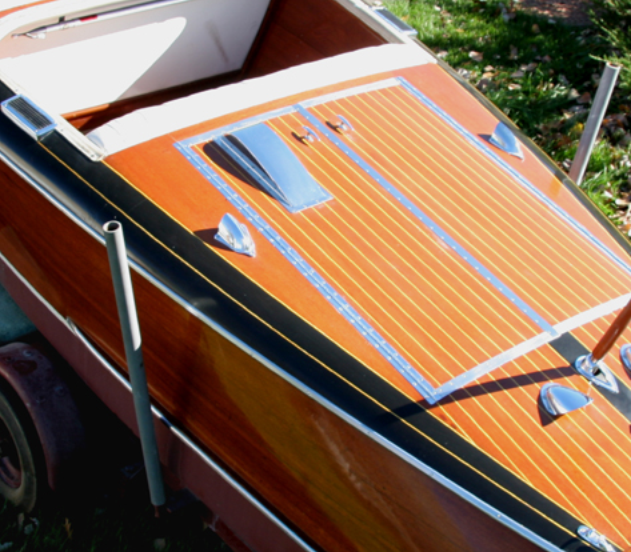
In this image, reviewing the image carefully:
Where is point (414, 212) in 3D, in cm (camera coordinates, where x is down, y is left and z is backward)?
(-22, -34, -336)

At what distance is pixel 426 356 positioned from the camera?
293cm

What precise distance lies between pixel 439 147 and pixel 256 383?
1264 millimetres

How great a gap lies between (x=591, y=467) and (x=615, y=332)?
1.30 ft

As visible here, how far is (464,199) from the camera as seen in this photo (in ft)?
11.4

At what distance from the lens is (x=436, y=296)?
10.2ft

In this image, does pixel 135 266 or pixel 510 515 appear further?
pixel 135 266

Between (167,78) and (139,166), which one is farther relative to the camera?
(167,78)

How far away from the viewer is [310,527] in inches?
115

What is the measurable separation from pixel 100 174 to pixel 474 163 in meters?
1.38

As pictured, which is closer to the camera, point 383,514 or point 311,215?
point 383,514

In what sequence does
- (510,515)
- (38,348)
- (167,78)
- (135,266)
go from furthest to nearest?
(167,78)
(38,348)
(135,266)
(510,515)

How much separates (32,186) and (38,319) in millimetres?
620

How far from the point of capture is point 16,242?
3.74 metres

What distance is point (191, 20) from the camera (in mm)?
4376

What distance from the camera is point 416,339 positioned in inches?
117

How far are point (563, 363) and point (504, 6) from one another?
15.0ft

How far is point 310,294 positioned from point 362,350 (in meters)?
0.27

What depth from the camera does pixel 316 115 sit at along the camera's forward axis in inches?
142

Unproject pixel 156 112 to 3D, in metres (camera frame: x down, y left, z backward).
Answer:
(-0.60, 0.58, -3.50)

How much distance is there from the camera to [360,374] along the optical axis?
2.85 meters

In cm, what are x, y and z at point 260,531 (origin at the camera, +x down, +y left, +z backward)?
(81, 17, -306)

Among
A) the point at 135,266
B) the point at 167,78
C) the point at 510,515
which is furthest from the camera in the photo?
the point at 167,78
